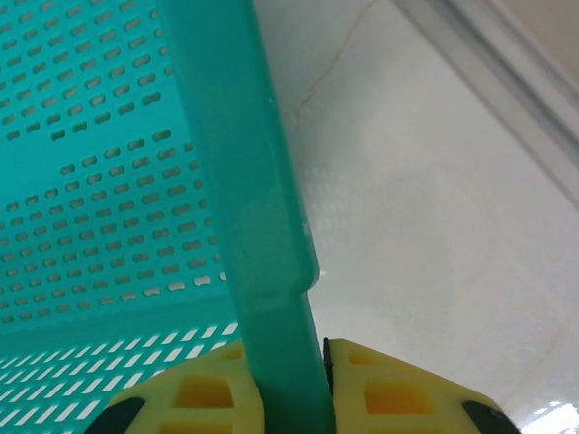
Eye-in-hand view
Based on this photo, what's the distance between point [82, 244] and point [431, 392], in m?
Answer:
approximately 0.19 m
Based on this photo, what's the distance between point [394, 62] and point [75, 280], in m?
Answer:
approximately 0.19 m
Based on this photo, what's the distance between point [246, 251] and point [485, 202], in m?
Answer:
approximately 0.14 m
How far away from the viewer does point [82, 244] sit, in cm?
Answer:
approximately 20 cm
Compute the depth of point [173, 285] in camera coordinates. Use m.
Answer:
approximately 0.19 m
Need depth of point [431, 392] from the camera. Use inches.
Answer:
approximately 3 in
